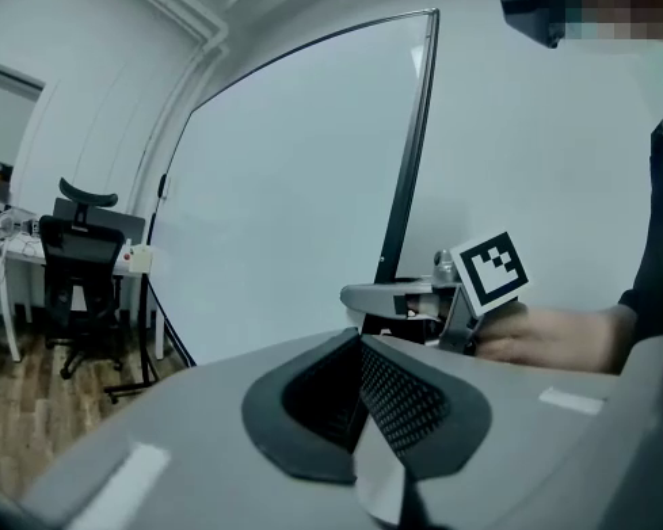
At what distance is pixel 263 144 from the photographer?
41.5 cm

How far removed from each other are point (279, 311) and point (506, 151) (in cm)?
77.1

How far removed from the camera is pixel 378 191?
0.258m

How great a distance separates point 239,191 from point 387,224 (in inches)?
14.56

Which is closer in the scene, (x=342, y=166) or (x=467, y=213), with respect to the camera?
(x=342, y=166)

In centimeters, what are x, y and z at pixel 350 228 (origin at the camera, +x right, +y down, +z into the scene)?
(2.6, -5.1, 28.0)

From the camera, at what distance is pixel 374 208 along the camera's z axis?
26.1cm

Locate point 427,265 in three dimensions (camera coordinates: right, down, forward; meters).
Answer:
(0.292, 0.005, 0.583)

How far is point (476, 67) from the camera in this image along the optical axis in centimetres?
45.9

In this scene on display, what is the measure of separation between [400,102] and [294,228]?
26.7cm

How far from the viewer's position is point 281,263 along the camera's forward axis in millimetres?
350

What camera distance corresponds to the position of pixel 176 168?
0.796 m

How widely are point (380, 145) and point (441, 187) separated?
42.0 cm

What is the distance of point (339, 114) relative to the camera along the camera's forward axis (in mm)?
303

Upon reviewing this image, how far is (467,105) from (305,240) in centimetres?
76.4

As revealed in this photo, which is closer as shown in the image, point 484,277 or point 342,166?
point 484,277

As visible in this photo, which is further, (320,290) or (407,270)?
(407,270)

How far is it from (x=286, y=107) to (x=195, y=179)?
0.447m

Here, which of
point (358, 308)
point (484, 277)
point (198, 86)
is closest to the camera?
point (484, 277)

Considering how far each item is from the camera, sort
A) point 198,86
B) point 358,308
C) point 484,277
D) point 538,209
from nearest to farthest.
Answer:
point 484,277, point 358,308, point 538,209, point 198,86

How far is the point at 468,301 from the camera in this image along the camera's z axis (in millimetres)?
161

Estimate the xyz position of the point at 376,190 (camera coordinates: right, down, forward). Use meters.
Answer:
(0.060, -0.101, 0.261)

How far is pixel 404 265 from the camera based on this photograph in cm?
62.1
